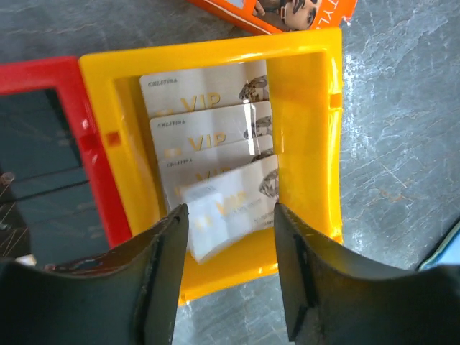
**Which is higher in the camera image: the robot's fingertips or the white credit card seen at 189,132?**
The white credit card seen at 189,132.

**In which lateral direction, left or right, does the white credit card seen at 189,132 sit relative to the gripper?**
Left.

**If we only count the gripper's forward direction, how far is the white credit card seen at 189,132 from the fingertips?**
6 centimetres.

